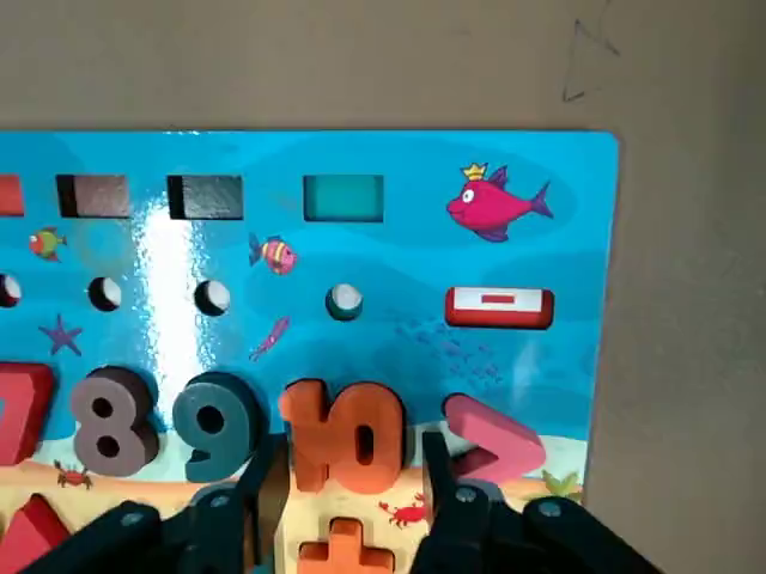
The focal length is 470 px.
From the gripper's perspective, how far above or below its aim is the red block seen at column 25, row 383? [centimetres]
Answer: Move 2.1 centimetres up.
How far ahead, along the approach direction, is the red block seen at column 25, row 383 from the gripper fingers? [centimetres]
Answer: 0.7 centimetres more.
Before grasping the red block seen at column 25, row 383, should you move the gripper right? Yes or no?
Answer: no
